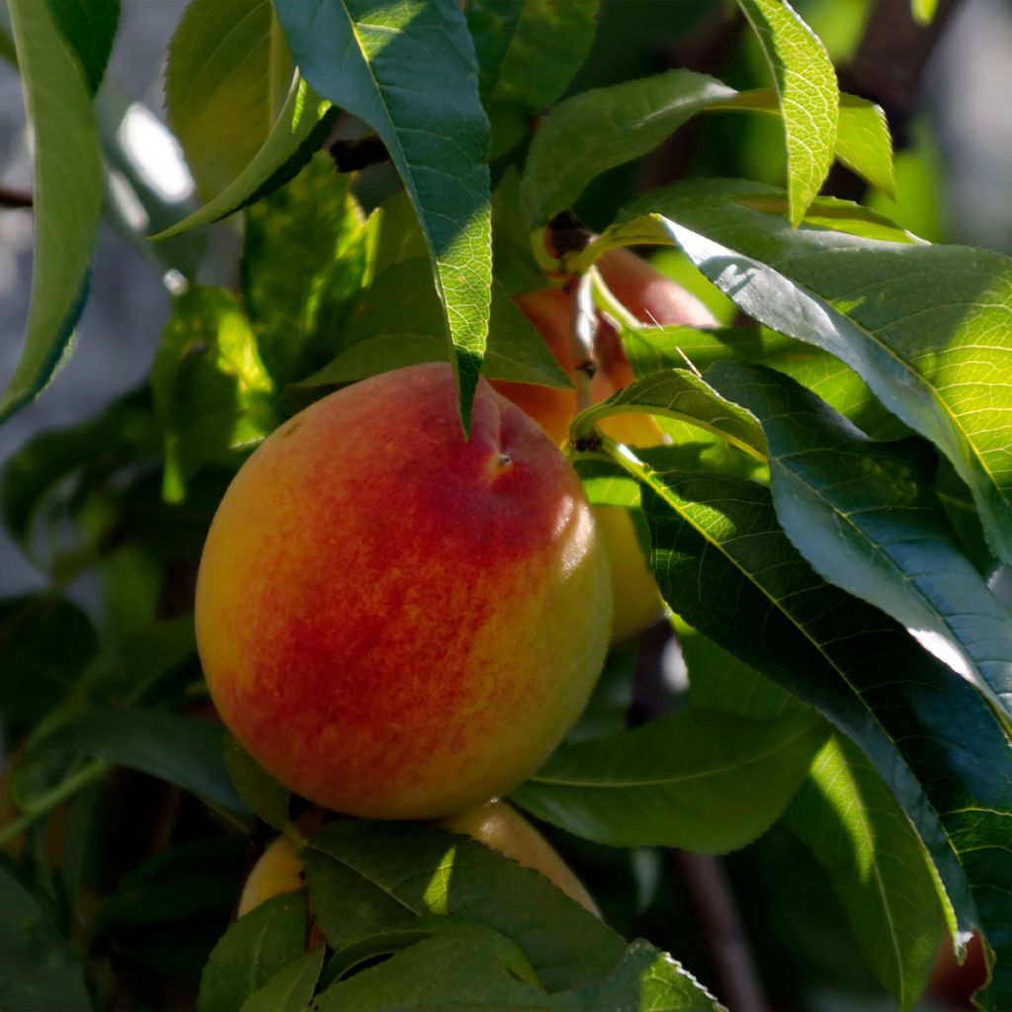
| width (the ripe peach seen at <403, 598>) | 0.07 m |
